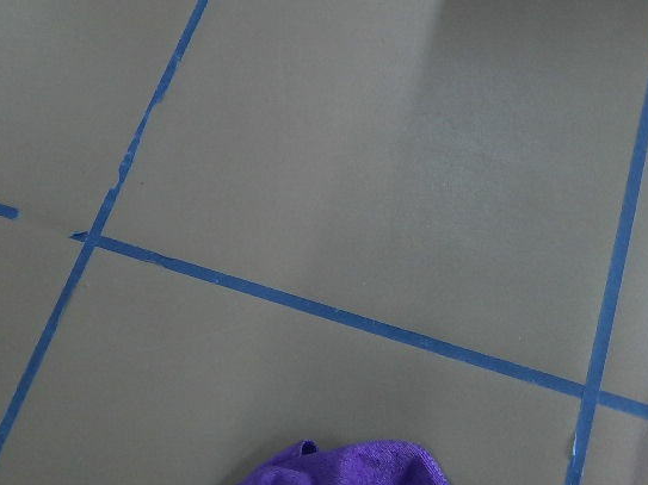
How far is the spot at pixel column 402, row 11 from me, looking through this camera (meters)? Use a full sentence.
Answer:
The spot at pixel column 402, row 11 appears at a camera distance of 0.49 metres.
Tell me the distance from the camera to the spot at pixel column 584, row 439. [meters] Use a full sentence.
Answer:
In this image, the depth of the spot at pixel column 584, row 439 is roughly 0.38 metres.
In this picture, how far from the camera is the spot at pixel column 309, row 227 (meters)? Use a full sentence.
Answer:
The estimated depth of the spot at pixel column 309, row 227 from the camera is 0.44 metres.
Find the distance between the spot at pixel column 24, row 347 and the camera. [meters] Use a full sentence.
Answer:
The spot at pixel column 24, row 347 is at a depth of 0.44 metres.
Depth of the spot at pixel column 232, row 2 from the viewer (meters)? Use a full sentence.
Answer:
The spot at pixel column 232, row 2 lies at roughly 0.51 metres from the camera.
